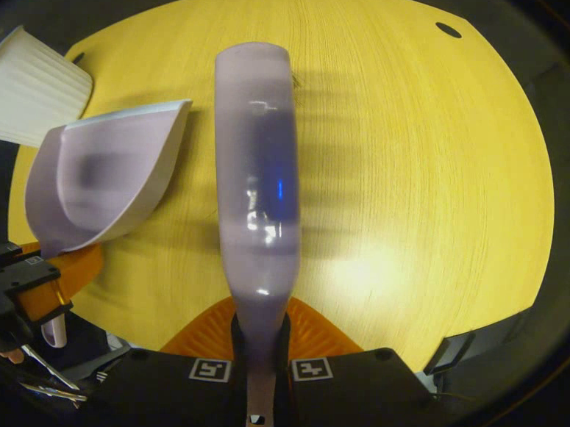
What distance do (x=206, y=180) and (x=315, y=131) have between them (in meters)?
0.108

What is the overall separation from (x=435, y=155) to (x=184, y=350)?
24.5 cm

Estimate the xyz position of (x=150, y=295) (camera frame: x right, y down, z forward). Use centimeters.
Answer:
(-13.5, 9.9, 20.1)

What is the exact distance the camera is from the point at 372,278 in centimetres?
18.2

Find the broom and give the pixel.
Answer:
[257,175]

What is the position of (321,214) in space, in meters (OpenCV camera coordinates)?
(0.029, 0.002, 0.188)

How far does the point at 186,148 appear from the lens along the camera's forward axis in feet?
0.673

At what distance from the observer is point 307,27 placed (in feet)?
0.646

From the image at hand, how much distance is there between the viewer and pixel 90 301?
21.0 centimetres

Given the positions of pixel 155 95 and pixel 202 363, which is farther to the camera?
pixel 155 95

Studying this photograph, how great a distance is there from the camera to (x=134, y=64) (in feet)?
0.722

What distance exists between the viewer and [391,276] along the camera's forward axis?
181mm

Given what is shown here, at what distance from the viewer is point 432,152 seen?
182 millimetres

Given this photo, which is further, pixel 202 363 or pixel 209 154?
pixel 209 154

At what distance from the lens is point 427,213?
180 millimetres

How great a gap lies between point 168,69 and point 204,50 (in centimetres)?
5.4

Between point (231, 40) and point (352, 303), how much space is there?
0.347 m
